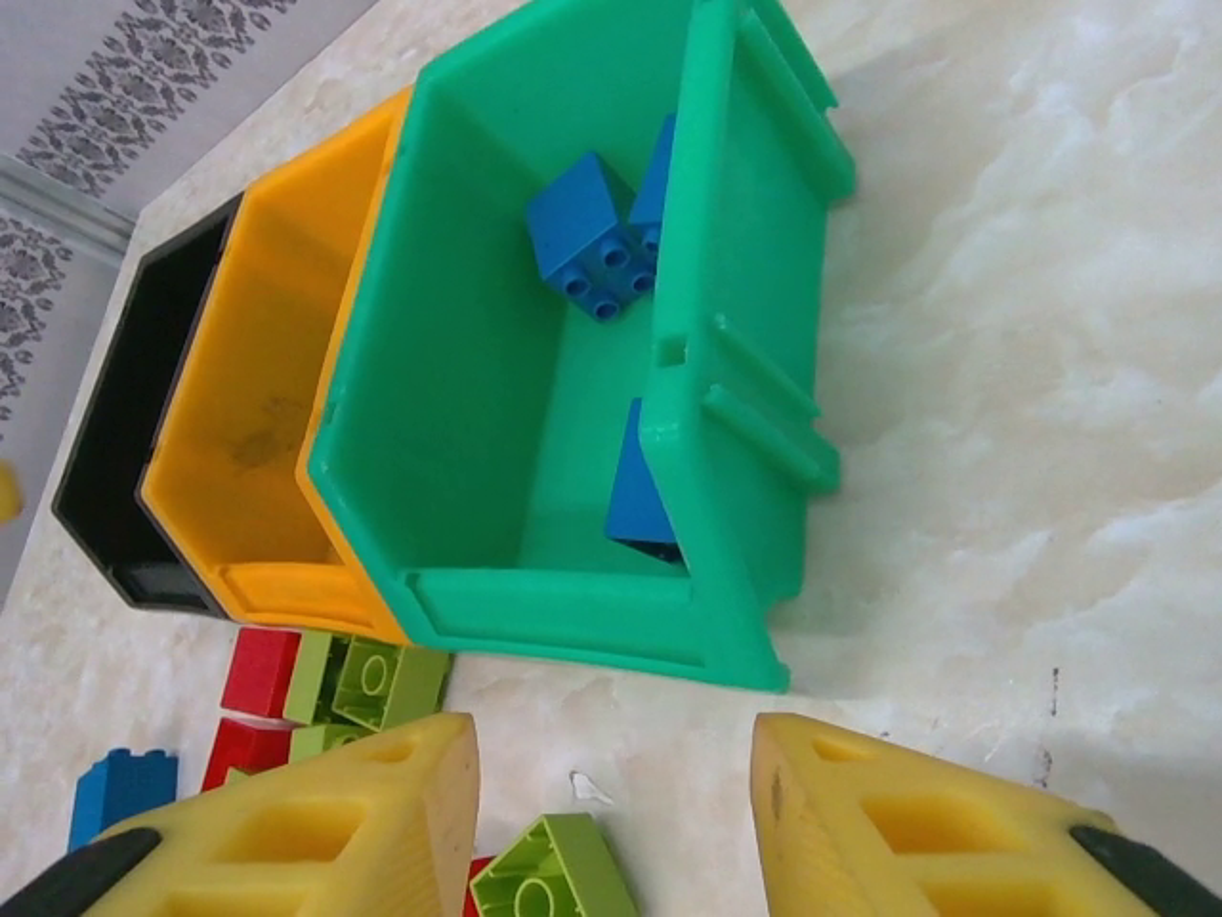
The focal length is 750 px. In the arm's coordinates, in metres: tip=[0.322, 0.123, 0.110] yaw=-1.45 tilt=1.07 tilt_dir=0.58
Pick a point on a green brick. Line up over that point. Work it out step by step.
Green brick: at (554, 870)
Where the gripper would land: (901, 780)
Gap right in the image ≈ -0.090 m
Gap up in the image ≈ -0.018 m
Image right, in the arm's axes = (cos(yaw), sin(yaw)) = (cos(-1.45), sin(-1.45)) = (0.121, -0.993)
Image up, in the arm's axes = (-sin(yaw), cos(yaw)) = (0.993, 0.121)
Move = gap right * image right + gap up * image up = -0.090 * (0.121, -0.993) + (-0.018) * (0.993, 0.121) = (-0.029, 0.087) m
Target = tip + move = (0.322, 0.123) + (-0.029, 0.087) = (0.293, 0.210) m
Length of the move = sqrt((-0.029)^2 + 0.087^2) = 0.092 m
Lined up before the move (within 0.02 m)? 0.092 >= 0.02, so no
